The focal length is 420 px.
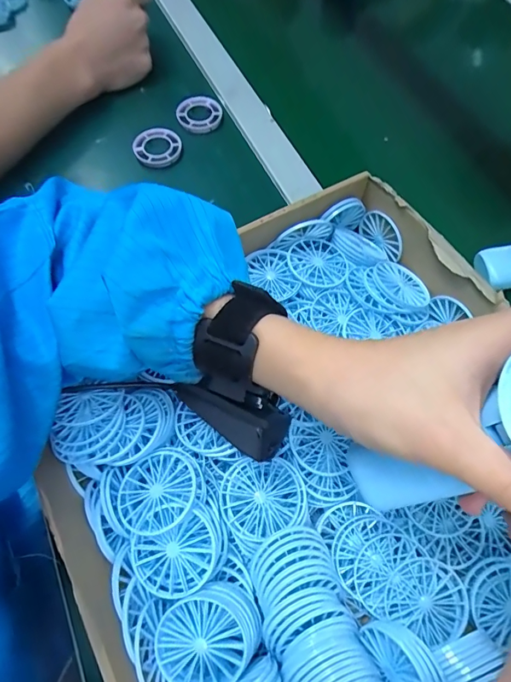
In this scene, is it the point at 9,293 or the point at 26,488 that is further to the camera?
the point at 26,488

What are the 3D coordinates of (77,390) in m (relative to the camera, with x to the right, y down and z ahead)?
(-0.115, 0.032, 0.272)

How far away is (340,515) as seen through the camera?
0.935 ft

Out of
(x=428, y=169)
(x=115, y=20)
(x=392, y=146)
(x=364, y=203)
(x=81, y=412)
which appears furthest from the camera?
(x=428, y=169)

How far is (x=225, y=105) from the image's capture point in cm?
52.3

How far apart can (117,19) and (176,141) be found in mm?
129

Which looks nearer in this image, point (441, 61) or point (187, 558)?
point (187, 558)

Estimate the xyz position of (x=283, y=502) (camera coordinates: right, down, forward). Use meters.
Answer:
(0.018, 0.105, 0.271)

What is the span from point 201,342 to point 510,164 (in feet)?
3.720

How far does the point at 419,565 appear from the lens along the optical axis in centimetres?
26.8

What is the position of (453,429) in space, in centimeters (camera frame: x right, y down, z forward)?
(7.7, 3.4, 16.2)

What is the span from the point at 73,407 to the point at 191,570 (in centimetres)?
12.7

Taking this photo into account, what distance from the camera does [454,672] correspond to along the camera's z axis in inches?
9.18

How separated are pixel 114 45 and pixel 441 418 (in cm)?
53.0

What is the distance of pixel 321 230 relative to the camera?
0.357 metres

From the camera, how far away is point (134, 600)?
0.792 ft

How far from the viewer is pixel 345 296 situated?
0.336 m

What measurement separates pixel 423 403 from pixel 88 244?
183 mm

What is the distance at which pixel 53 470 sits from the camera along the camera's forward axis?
0.285 m

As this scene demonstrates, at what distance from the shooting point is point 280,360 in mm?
201

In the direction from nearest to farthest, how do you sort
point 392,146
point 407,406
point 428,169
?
point 407,406 → point 392,146 → point 428,169

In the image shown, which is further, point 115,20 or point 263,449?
point 115,20

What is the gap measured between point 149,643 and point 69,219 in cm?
24.4
